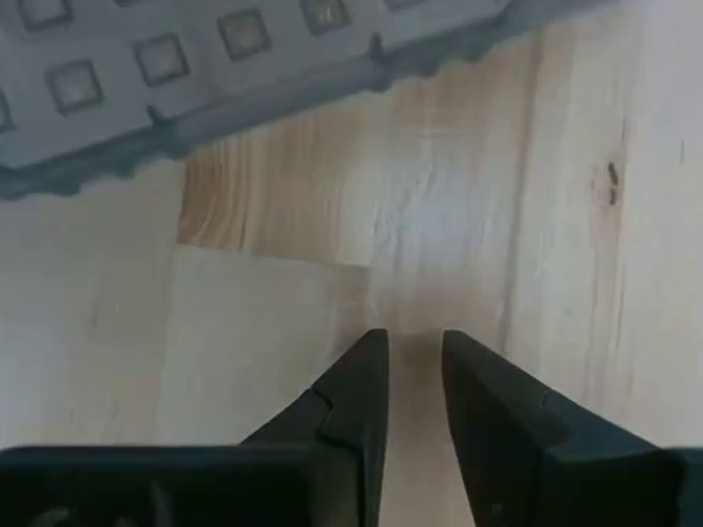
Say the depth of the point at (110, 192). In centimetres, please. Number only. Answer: 10.7
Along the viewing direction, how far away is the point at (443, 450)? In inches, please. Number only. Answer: 4.5
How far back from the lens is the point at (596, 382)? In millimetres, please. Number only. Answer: 118
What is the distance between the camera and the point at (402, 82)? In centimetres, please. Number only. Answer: 11.3
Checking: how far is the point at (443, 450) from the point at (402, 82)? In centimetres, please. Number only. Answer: 8.9
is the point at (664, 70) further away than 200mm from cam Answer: No
